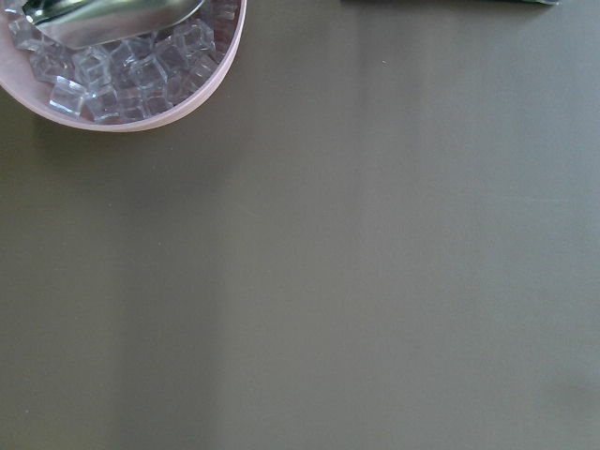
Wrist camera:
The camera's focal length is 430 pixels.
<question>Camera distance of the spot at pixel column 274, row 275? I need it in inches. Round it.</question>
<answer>16 inches</answer>
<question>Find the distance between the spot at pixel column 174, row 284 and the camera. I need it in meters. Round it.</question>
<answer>0.40 meters</answer>
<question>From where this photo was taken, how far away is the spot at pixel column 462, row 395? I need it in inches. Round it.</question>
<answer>16 inches</answer>
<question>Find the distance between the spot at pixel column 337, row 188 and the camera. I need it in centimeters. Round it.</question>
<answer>40 centimeters</answer>
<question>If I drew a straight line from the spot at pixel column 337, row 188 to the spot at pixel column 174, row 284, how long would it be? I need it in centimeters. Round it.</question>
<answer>17 centimeters</answer>
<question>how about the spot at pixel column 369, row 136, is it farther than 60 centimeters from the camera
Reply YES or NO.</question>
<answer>NO</answer>
